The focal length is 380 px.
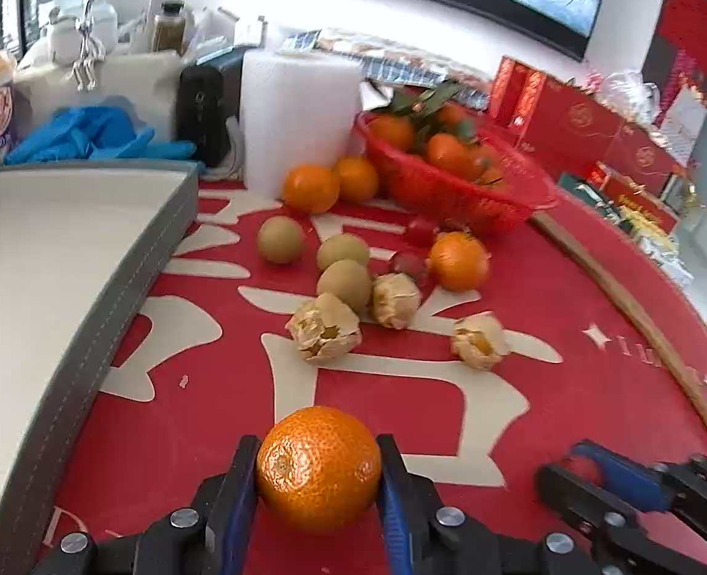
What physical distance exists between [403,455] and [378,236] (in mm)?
145

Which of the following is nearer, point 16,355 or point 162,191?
point 16,355

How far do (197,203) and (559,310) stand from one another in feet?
0.81

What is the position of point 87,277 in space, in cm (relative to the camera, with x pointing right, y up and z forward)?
(-14.1, 1.1, 16.7)

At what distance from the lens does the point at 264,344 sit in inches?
6.42

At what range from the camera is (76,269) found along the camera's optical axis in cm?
17.0

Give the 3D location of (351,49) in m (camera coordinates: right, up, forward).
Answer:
(0.019, 0.948, 1.281)

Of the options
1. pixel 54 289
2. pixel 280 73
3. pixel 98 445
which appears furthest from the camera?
pixel 280 73

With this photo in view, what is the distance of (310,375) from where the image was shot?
0.16 m

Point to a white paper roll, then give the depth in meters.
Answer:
(301, 118), 0.222 meters

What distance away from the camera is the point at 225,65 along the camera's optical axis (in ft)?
0.76

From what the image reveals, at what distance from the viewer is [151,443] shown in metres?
0.12

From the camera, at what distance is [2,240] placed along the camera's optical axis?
17.4 centimetres

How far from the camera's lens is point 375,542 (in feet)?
0.36

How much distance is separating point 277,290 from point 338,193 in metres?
0.09

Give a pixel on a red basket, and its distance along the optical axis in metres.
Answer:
(454,191), 0.229 metres

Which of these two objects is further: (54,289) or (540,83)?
(540,83)

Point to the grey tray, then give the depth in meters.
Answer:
(123, 314), 0.142 meters

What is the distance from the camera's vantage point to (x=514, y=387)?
0.18 metres
